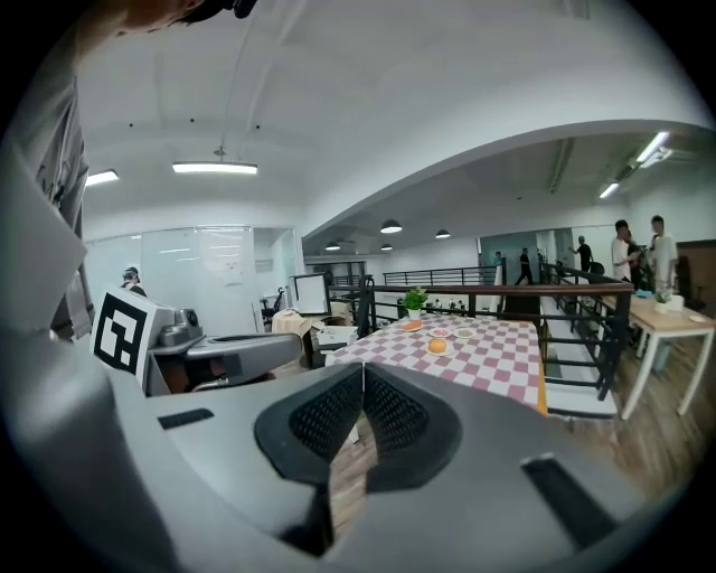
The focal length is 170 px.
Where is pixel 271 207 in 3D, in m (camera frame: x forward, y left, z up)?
(3.227, 2.018, 1.612)

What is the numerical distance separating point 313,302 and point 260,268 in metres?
2.761

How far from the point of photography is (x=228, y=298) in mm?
2700

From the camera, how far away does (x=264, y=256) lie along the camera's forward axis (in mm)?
3593

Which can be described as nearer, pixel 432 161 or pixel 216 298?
pixel 432 161

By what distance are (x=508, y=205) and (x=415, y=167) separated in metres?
5.622

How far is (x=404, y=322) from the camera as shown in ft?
4.334

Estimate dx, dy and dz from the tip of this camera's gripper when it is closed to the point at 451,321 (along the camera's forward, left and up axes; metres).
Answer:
(1.099, -0.684, -0.259)

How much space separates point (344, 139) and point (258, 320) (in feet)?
11.976

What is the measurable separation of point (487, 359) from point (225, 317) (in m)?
3.791

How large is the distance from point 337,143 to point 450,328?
3168 millimetres

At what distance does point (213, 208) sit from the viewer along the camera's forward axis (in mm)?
2480

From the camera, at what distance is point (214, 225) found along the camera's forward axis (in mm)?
2517

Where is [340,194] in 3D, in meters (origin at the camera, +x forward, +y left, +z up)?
(2.471, 0.370, 1.380)

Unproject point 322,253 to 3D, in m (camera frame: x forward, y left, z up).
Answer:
(7.019, 1.763, 1.203)

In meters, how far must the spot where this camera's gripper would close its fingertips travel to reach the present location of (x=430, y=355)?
0.829

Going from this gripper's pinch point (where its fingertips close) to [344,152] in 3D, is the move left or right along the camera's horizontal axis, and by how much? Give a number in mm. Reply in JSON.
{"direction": "left", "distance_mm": 312}

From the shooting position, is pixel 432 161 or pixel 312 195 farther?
pixel 312 195

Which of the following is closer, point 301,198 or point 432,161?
point 432,161

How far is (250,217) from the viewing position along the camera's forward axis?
2.954 metres

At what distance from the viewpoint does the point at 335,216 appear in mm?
2645

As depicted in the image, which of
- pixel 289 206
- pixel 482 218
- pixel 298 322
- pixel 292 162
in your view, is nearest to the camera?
pixel 298 322

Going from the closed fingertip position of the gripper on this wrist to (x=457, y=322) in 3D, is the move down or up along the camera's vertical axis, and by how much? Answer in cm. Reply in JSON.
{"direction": "down", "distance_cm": 25.8}

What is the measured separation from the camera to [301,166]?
3120mm

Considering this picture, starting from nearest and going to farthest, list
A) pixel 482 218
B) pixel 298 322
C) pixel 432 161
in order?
pixel 432 161 < pixel 298 322 < pixel 482 218

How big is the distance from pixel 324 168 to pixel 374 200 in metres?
1.457

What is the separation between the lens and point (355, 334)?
5.041 ft
